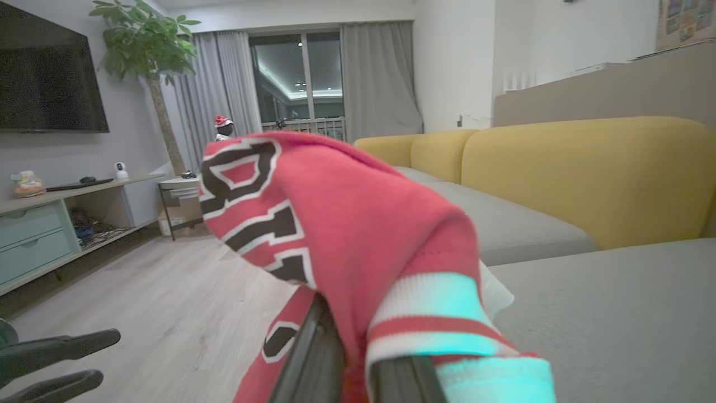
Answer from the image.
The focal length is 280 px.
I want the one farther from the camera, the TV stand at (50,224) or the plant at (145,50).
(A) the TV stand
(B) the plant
(B)
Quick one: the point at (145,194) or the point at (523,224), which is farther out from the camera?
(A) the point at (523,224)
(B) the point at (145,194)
(B)
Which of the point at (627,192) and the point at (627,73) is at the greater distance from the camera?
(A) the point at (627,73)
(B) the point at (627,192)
(A)
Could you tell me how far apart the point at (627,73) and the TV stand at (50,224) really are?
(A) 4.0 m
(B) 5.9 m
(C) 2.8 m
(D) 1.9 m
(C)
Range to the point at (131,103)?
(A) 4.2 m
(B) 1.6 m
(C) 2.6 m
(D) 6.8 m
(C)
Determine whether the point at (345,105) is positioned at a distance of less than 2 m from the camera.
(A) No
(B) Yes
(A)
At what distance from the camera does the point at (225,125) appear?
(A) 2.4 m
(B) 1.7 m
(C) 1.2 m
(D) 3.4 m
(D)
